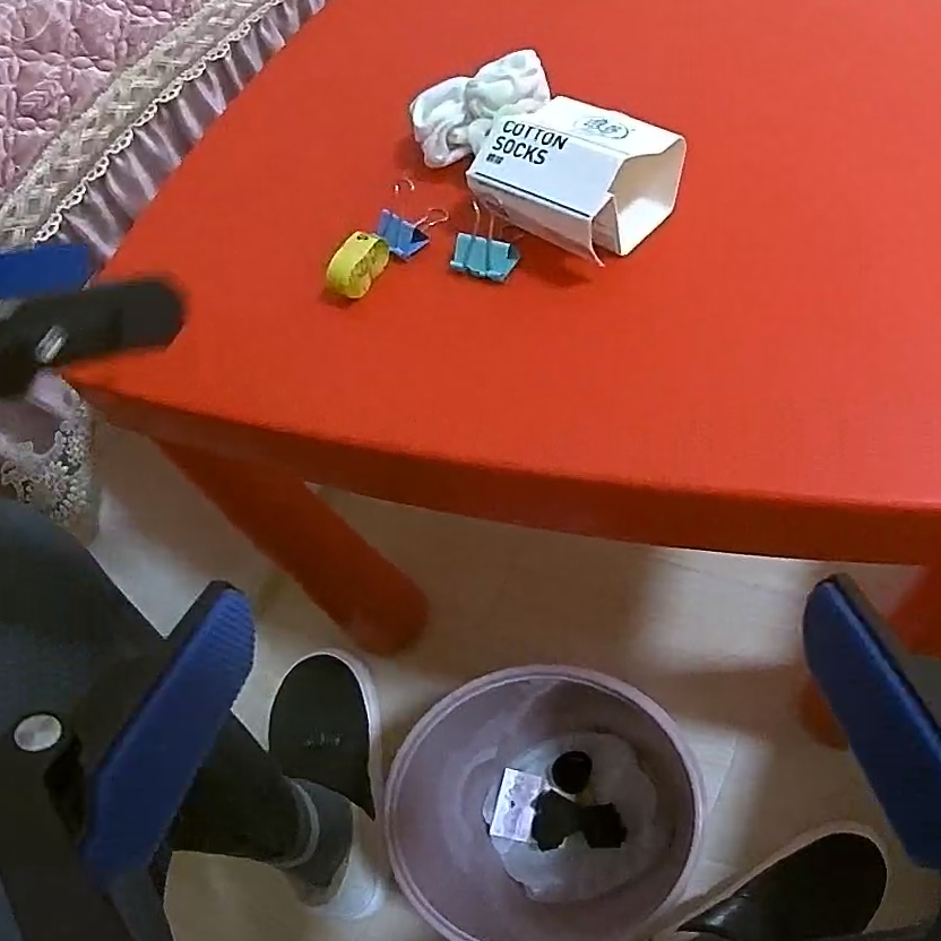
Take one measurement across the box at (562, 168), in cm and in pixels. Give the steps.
Physical size ≈ 8.0 cm
Endpoints: (487, 138), (669, 211)
Size in pixels = √((669 − 487)² + (211 − 138)²) = 196 px
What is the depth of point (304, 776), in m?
0.585
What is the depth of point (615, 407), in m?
0.231
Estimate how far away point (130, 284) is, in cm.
15.0
